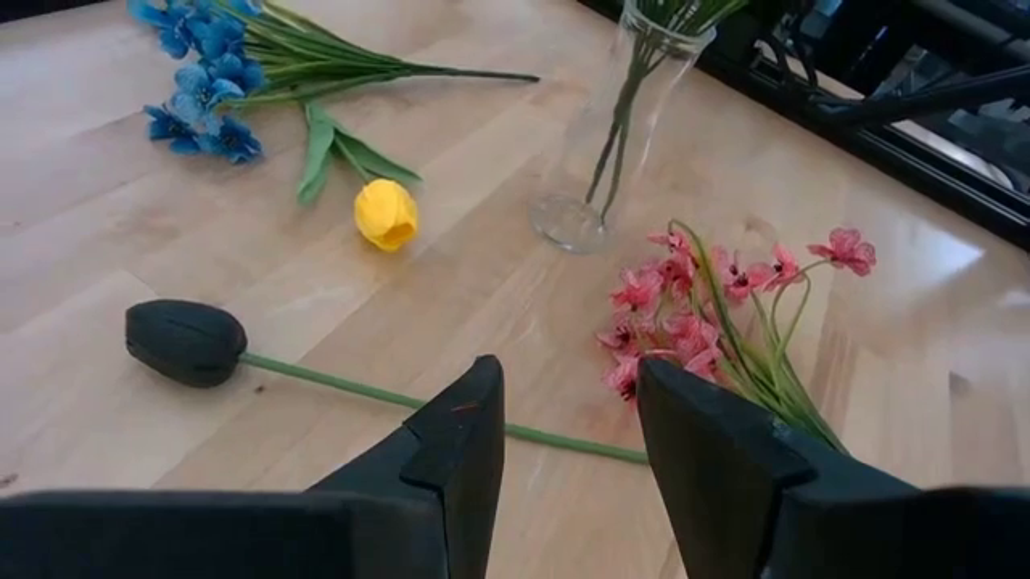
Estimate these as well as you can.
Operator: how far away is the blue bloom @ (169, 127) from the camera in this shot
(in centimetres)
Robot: Depth: 30.0 cm.
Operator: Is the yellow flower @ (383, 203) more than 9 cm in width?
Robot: no
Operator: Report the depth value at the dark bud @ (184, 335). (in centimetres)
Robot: The dark bud @ (184, 335) sits about 20.7 cm away.
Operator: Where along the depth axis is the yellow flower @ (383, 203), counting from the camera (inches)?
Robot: It's 10.8 in away.
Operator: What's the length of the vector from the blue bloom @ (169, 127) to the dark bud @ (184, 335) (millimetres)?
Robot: About 162 mm apart.
